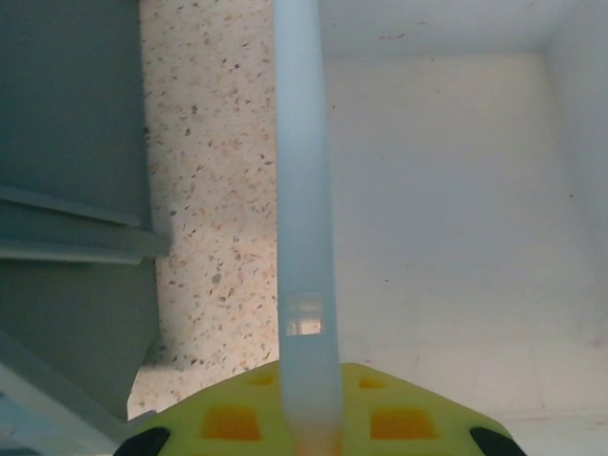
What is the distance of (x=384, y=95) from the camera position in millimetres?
185

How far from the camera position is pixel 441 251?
0.571 feet

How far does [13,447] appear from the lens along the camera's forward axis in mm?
142

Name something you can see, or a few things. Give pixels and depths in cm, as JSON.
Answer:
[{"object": "white bin", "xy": [306, 186], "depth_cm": 6.8}]

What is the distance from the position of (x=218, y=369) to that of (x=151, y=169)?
0.102m

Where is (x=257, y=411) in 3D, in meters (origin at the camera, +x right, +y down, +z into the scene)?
(-0.008, 0.031, 0.069)

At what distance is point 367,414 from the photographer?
0.069 meters

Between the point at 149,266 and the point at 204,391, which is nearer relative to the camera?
the point at 204,391

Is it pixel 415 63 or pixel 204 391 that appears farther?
pixel 415 63

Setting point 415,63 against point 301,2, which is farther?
point 415,63

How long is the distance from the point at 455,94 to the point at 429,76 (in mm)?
14

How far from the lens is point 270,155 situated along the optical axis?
0.635 feet

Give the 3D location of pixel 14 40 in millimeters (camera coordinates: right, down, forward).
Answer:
(-89, -58, 128)

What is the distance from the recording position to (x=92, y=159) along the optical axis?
0.521 feet

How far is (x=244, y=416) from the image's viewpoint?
0.068 m

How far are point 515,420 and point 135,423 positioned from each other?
15.1 centimetres

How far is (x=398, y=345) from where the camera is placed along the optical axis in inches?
6.77

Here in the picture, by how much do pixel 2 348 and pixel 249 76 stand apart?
0.150 m
